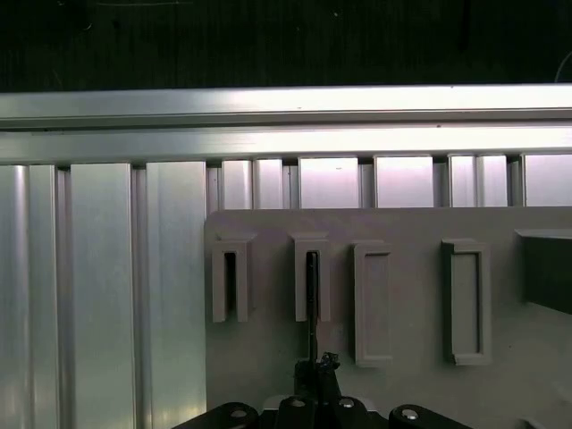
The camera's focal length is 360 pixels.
<question>Would the grey holder block at (466, 256) need to be nudged right or left to be horizontally centred in the image?</question>
<answer>left</answer>
<question>Which horizontal direction must the grey fixture tray at (432, 322) itself travel to be centred in the picture?</question>
<answer>left</answer>
<question>The grey fixture tray at (432, 322) stays where it is. Does the grey holder block at (466, 256) need to move up or down in the image to get there?</question>
<answer>down</answer>
<question>Is the grey holder block at (466, 256) skinnier than 0.9 centimetres? Answer yes or no.</question>
<answer>no</answer>
